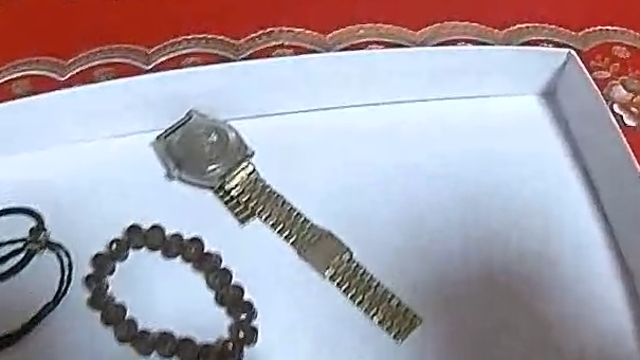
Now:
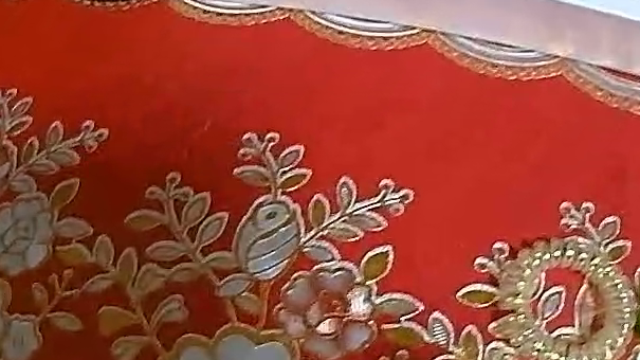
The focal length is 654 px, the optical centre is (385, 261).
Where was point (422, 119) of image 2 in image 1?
out of view
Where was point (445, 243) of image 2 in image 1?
out of view
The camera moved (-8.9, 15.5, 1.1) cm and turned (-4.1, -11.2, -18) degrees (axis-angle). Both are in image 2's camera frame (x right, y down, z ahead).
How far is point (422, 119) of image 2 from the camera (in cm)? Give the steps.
Same point in image 1: out of view, so can't triangulate
Depth ≈ 21.1 cm
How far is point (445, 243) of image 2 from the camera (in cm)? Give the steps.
Same point in image 1: out of view, so can't triangulate
Depth ≈ 19.5 cm
